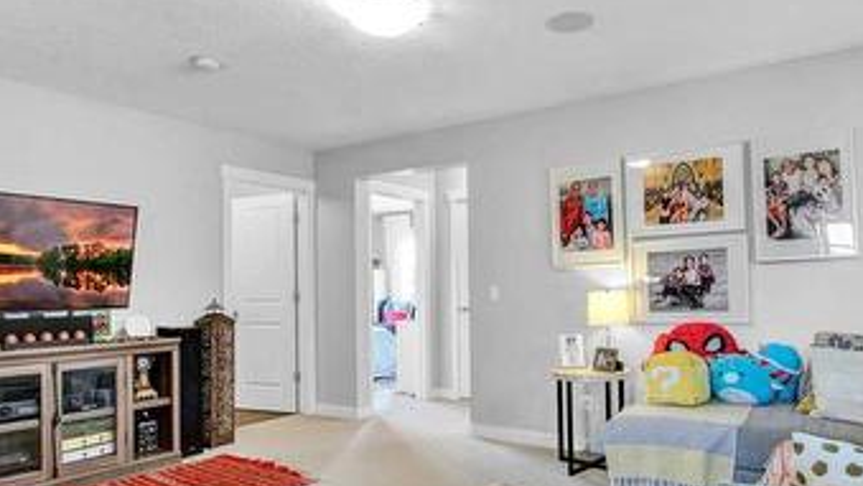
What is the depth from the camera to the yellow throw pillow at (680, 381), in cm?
349.2
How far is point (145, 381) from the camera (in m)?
4.39
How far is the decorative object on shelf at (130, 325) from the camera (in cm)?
443.2
